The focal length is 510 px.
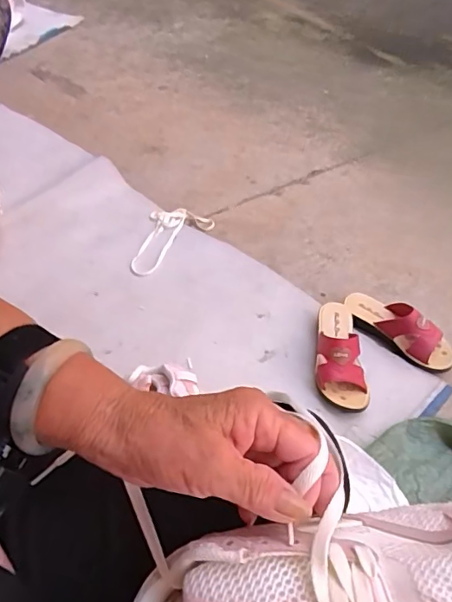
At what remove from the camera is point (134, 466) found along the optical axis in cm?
25.1

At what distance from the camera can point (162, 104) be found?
1.595 m

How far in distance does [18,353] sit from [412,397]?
77.1 centimetres

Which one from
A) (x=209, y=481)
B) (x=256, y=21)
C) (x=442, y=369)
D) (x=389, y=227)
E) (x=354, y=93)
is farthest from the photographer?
(x=256, y=21)

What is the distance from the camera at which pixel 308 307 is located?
1020 millimetres

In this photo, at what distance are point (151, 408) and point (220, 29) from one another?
6.764 ft

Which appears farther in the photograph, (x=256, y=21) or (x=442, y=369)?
(x=256, y=21)

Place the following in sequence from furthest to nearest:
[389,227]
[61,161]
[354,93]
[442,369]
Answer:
[354,93]
[61,161]
[389,227]
[442,369]

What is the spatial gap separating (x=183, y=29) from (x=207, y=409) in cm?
213.1

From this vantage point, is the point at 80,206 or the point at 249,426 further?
the point at 80,206

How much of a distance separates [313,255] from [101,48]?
1.283m

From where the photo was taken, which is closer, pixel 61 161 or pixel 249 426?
pixel 249 426

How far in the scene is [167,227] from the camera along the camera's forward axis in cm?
120.7

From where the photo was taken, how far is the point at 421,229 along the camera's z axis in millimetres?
1203

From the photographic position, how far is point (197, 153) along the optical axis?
4.667ft

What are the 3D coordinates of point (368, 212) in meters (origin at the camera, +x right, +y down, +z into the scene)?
(0.350, -0.217, 1.250)

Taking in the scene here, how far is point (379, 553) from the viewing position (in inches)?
9.97

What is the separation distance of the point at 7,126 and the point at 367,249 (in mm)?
1140

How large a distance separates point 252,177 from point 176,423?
116.8 centimetres

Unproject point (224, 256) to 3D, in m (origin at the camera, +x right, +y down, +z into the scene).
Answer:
(-0.003, -0.098, 1.135)

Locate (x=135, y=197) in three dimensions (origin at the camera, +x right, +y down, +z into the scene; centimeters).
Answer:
(-22.8, -25.9, 128.9)

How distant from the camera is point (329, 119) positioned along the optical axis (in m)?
1.555

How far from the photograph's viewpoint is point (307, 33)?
81.28 inches
